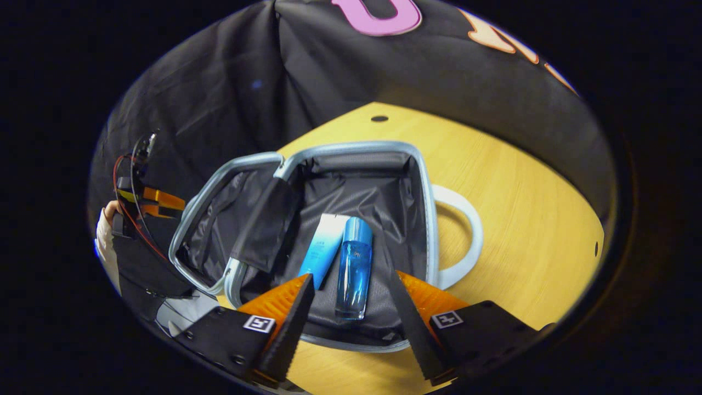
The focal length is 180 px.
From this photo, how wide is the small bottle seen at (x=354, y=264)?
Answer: 3.8 centimeters.
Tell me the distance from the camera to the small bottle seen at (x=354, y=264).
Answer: 20.2 centimeters.
